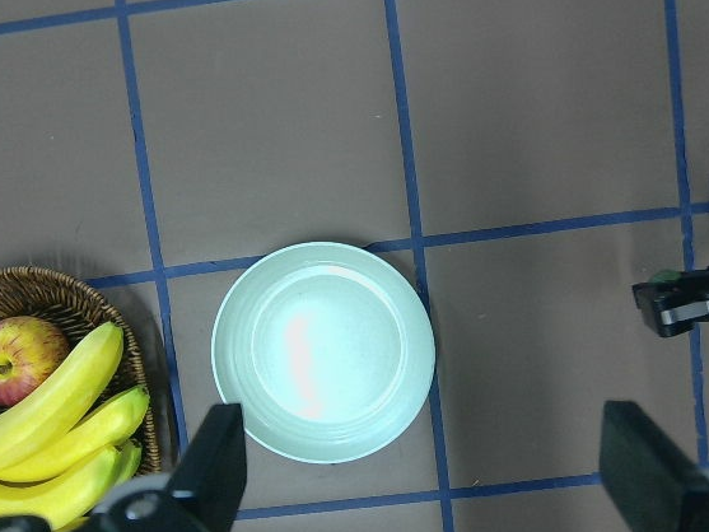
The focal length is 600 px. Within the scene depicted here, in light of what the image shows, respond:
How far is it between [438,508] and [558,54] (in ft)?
1.388

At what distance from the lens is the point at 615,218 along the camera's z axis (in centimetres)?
51.8

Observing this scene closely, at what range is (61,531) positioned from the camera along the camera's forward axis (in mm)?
473

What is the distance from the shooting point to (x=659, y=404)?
20.82 inches

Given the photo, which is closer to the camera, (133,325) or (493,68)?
(493,68)

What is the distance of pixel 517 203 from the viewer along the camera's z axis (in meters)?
0.523

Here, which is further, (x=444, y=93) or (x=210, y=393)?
(x=210, y=393)

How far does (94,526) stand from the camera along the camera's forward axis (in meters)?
0.099

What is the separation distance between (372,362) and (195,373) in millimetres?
164

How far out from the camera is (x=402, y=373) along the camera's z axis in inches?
20.85

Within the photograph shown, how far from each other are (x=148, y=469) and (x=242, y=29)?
0.393 metres

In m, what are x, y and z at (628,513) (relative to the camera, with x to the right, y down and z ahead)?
(0.059, 0.054, 0.126)

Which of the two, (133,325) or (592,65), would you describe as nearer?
(592,65)

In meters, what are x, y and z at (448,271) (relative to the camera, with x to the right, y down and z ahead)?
(0.085, 0.005, 0.532)

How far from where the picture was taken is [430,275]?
53.3cm

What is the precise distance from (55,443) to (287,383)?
19.3 cm

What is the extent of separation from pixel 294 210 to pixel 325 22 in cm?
16.6

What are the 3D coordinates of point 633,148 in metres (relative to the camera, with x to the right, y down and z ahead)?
(0.244, -0.103, 0.512)

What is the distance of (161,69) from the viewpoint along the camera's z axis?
53.5 cm

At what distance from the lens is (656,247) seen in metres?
0.518

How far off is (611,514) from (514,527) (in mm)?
90
